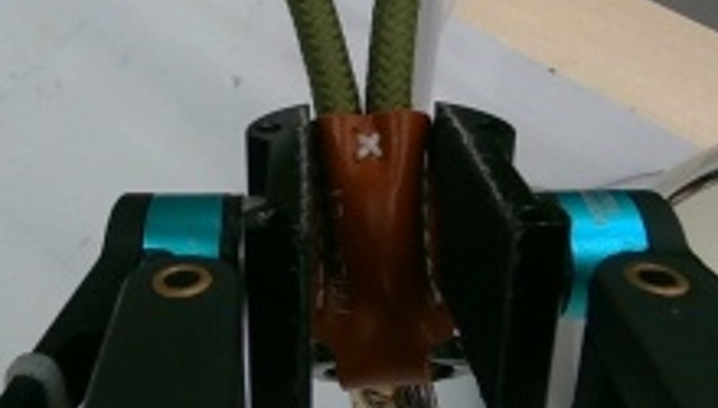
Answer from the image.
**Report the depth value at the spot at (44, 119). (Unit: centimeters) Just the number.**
32.9

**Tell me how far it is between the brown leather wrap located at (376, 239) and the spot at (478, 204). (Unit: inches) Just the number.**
0.7

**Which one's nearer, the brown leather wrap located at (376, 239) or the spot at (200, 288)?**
spot at (200, 288)

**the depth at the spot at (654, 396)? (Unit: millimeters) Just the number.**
61

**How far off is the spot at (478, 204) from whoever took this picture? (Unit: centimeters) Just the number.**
8.5

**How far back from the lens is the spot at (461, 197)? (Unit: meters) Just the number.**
0.090

